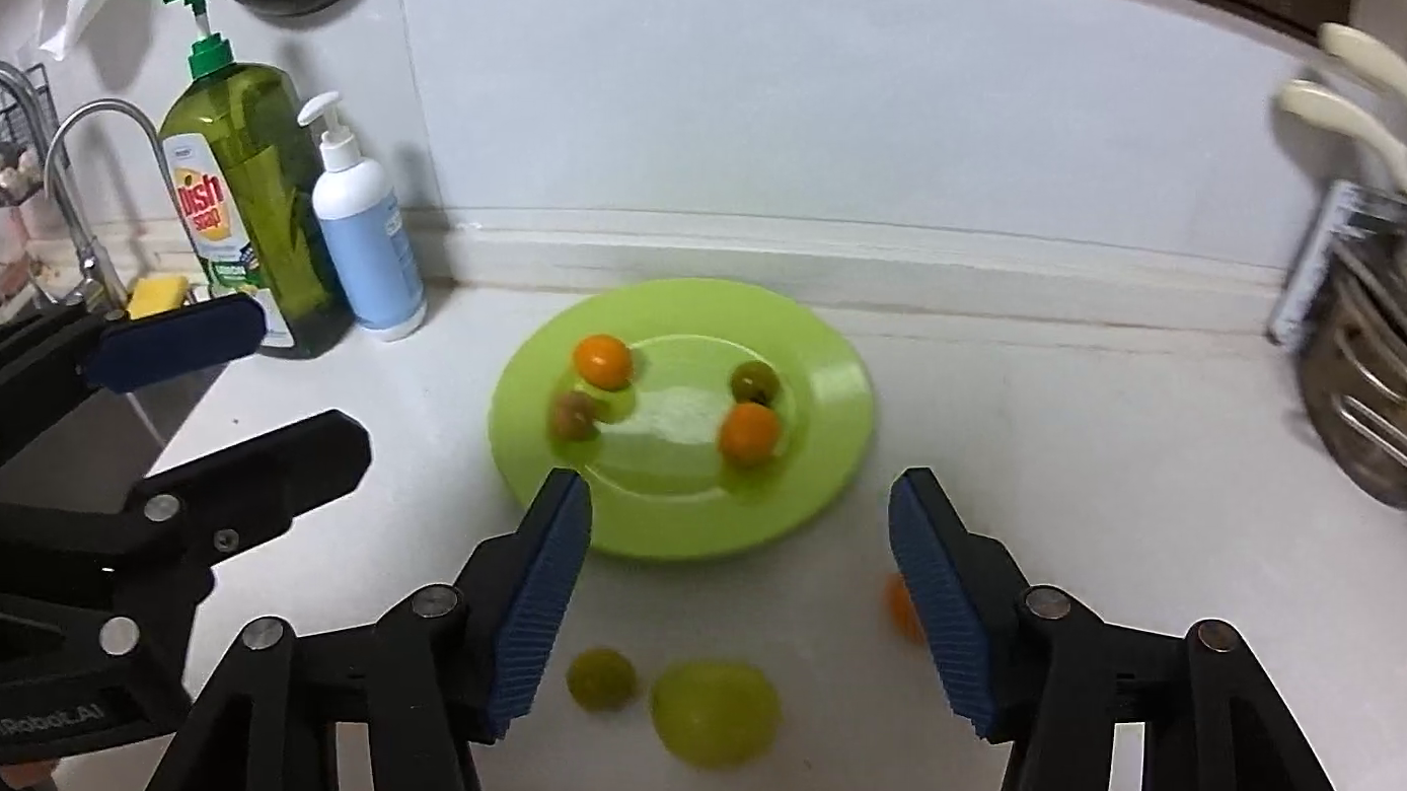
1. Depth of the small green fruit @ (x=601, y=677) from the viewer in inches?
The small green fruit @ (x=601, y=677) has a depth from the camera of 8.7 inches.
2. Judging from the image, how far is the small green fruit @ (x=601, y=677) from the green apple @ (x=717, y=711) in inches?
The distance from the small green fruit @ (x=601, y=677) to the green apple @ (x=717, y=711) is 2.2 inches.
3. How wide is the lime green plate @ (x=832, y=454), so I know how far to open the claw in inches?
The true width of the lime green plate @ (x=832, y=454) is 8.7 inches.
